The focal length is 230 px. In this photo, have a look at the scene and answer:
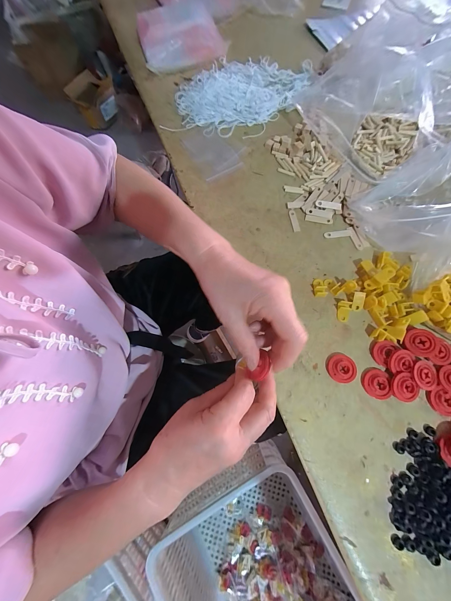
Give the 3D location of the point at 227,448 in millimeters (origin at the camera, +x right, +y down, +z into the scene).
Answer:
(1, 122, 188)

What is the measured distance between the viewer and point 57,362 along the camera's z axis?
0.225 meters

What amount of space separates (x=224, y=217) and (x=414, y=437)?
36.2cm

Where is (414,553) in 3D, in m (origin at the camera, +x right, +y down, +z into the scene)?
(0.182, 0.243, 0.220)

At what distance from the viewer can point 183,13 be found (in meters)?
0.497

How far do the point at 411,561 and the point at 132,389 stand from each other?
1.207ft

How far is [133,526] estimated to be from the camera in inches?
8.18

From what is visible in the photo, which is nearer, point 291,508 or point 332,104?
point 332,104

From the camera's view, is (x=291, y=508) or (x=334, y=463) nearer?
(x=334, y=463)

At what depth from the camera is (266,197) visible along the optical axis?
365 millimetres

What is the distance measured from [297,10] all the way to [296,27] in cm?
7.2

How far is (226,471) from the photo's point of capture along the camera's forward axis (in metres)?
0.789

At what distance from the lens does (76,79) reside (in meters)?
1.303

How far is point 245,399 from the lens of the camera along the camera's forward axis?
0.683 feet

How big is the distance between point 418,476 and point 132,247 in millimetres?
1248

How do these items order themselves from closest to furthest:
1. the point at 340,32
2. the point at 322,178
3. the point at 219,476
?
the point at 322,178
the point at 340,32
the point at 219,476

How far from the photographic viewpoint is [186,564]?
68.2 centimetres

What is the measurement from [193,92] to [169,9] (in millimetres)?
286

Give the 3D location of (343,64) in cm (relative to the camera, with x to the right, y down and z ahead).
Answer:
(18.6, -37.2, 36.0)

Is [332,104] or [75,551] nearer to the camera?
[75,551]

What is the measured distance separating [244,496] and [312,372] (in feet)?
2.767

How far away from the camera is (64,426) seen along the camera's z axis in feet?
0.761

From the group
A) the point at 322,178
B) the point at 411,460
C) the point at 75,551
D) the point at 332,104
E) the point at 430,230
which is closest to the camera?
the point at 75,551
